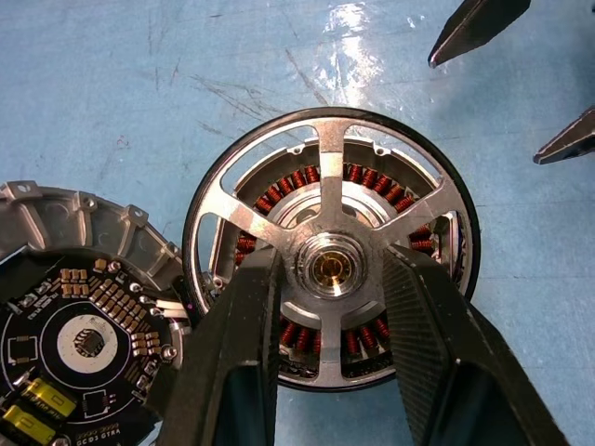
<question>I'd like the distance from the camera to the surface at (572, 63).</question>
<answer>approximately 17.6 centimetres</answer>
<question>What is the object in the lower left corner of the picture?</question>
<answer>It is a black circuit board with electronic components, sitting next to a grey metal housing.</answer>
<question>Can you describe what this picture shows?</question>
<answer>Dark gripper fingers are positioned over a spoked metal wheel with copper coils beneath it, next to a black circuit board and metal housing on a scuffed blue surface.</answer>
<question>Report the point-to-point distance between the surface at (513, 261) and the rotor at pixel (331, 256).</question>
<answer>approximately 9.5 centimetres</answer>
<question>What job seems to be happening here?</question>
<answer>Assembling or disassembling an electric motor.</answer>
